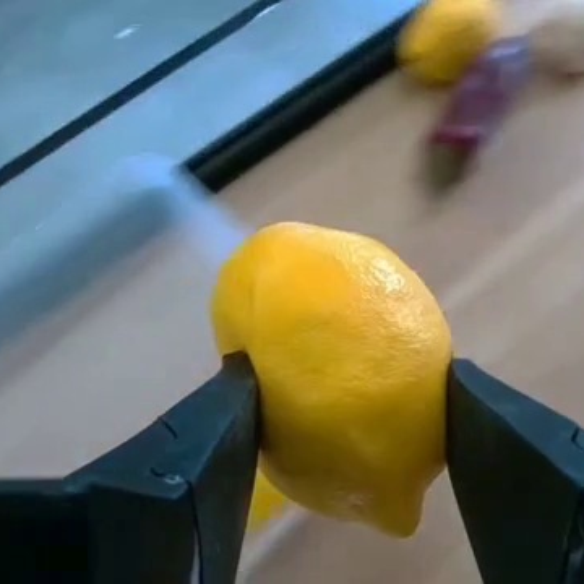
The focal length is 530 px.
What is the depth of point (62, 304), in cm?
31.0
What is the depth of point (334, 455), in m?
0.10
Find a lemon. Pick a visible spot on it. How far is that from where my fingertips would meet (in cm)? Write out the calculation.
Where the fingertips would meet: pixel (348, 389), depth ≈ 11.0 cm
Lemon: pixel (330, 313), depth ≈ 9.8 cm
Ahead = object depth - fingertip depth = 9.8 - 11.0 = -1.2 cm
Right of the fingertips ≈ -0.5 cm
Down from the fingertips ≈ -1.6 cm
Total distance = √(ahead² + right² + down²) = √((-1.2)² + (-0.5)² + (-1.6)²) = 2.1 cm
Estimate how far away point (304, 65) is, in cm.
162.3
